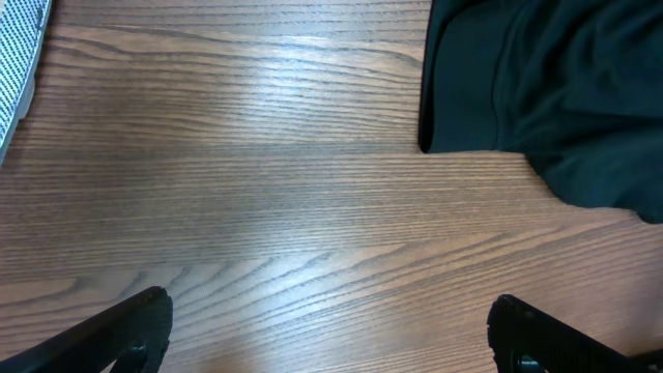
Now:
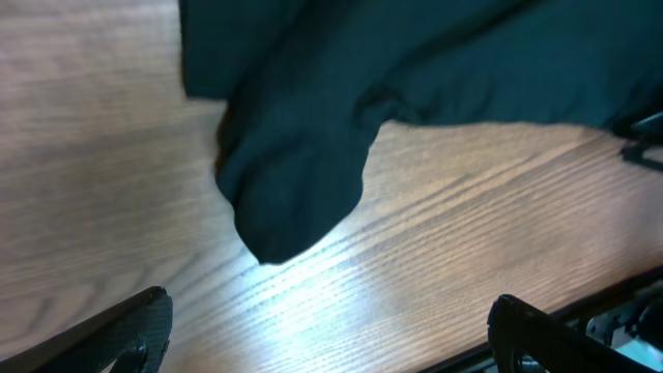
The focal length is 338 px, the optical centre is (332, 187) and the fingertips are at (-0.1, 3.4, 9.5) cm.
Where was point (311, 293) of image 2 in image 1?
[352, 313]
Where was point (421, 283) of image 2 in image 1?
[446, 323]
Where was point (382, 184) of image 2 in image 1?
[435, 228]
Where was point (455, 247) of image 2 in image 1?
[482, 295]
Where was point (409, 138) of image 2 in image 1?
[465, 193]
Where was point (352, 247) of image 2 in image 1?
[398, 278]
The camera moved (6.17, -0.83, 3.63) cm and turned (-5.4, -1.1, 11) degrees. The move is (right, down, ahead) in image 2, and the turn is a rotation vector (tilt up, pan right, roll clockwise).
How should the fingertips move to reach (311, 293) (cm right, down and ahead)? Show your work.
Same point in image 1: (352, 313)
Lens distortion: small
Corrected for the turn = (352, 313) rotated by (5.4, 1.1, -11) degrees = (378, 272)
Disparity in x = 378 - 311 = 67 px
Pixels from centre = 378 - 332 = 46 px
Depth = (focal length * move right - pixels from centre * move ahead) / disparity = (338 * 6.17 - 46 * 3.63) / 67 = (2085.46 - 166.98) / 67 = 1918.48 / 67 = 28.6 cm
Right of the camera = (x - centre x) * depth / focal length = (311 - 332) * 28.6 / 338 = -1.8 cm
Down from the camera = (y - centre y) * depth / focal length = (293 - 187) * 28.6 / 338 = 9.0 cm
Offset = (right, down, depth) - fingertips = (-1.8, 9.0, 28.6) - (-0.1, 3.4, 9.5) = (-1.7, 5.6, 19.1) cm
Would closing now pinch that exact spot? no
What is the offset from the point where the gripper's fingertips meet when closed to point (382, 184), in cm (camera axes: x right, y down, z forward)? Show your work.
Same point in image 1: (435, 228)
Lens distortion: small
Corrected for the turn = (435, 228) rotated by (5.4, 1.1, -11) degrees = (445, 175)
Disparity in x = 445 - 382 = 63 px
Pixels from centre = 445 - 332 = 113 px
Depth = (focal length * move right - pixels from centre * move ahead) / disparity = (338 * 6.17 - 113 * 3.63) / 63 = (2085.46 - 410.19) / 63 = 1675.27 / 63 = 26.6 cm
Right of the camera = (x - centre x) * depth / focal length = (382 - 332) * 26.6 / 338 = 3.9 cm
Down from the camera = (y - centre y) * depth / focal length = (184 - 187) * 26.6 / 338 = -0.2 cm
Offset = (right, down, depth) - fingertips = (3.9, -0.2, 26.6) - (-0.1, 3.4, 9.5) = (4.0, -3.6, 17.1) cm
Would closing now pinch that exact spot? no
